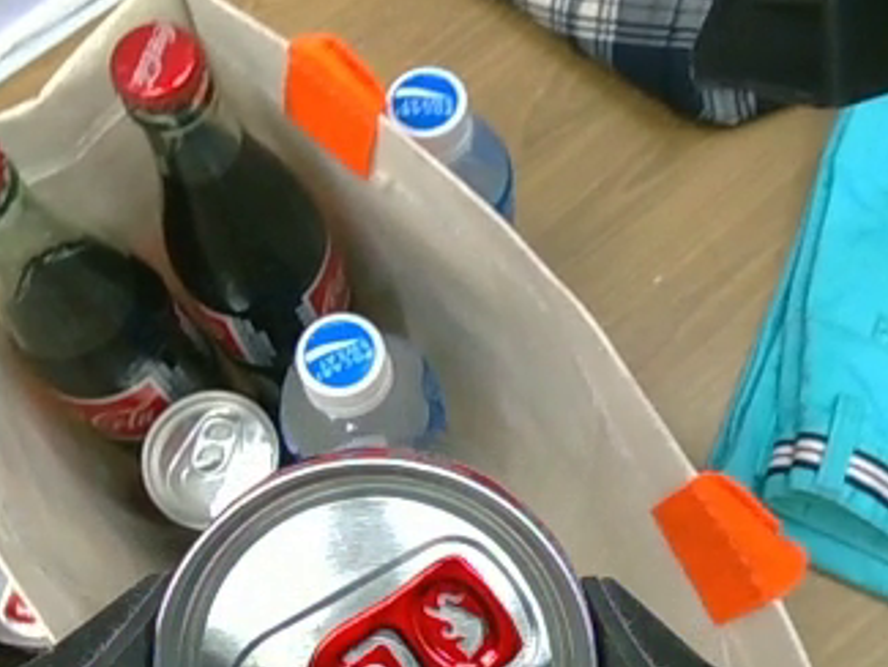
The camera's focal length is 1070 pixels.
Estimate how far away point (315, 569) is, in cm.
12.1
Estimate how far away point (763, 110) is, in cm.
59.8
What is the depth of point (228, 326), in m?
0.42
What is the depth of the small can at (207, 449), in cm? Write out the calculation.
Physical size ≈ 5.4 cm
Edges: (151, 496), (259, 408)
Apparent size = √((259 − 151)² + (496 − 408)²) = 139 px
Depth = focal length × physical size ÷ apparent size = 1070 × 5.4 ÷ 139 = 41.6 cm
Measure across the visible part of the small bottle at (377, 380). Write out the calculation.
Physical size ≈ 5.4 cm
Edges: (285, 389), (432, 376)
Apparent size = √((432 − 285)² + (389 − 376)²) = 148 px
